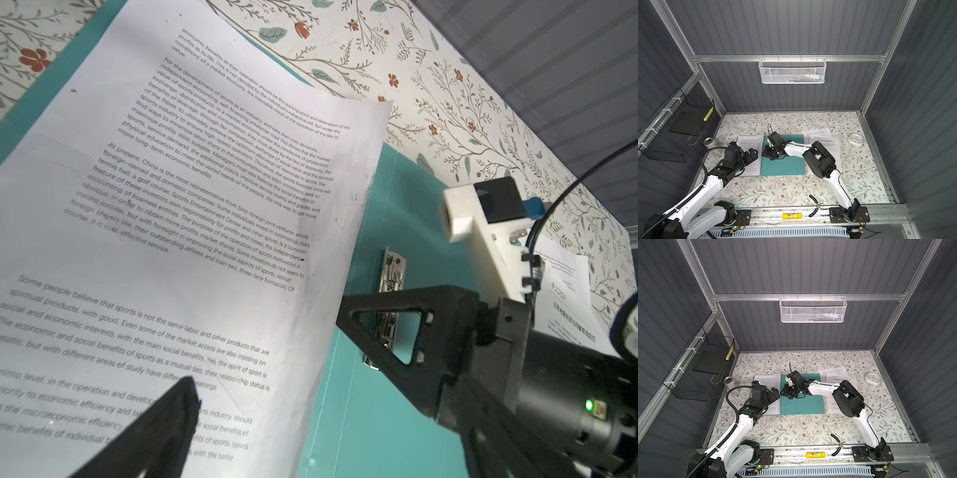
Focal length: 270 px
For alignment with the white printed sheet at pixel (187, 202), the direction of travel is left.
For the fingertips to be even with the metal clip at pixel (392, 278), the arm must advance 0.14 meters.
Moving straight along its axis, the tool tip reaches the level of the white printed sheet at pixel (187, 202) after 0.11 meters.
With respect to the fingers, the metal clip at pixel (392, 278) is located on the right.
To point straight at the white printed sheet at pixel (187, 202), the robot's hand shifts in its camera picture up.
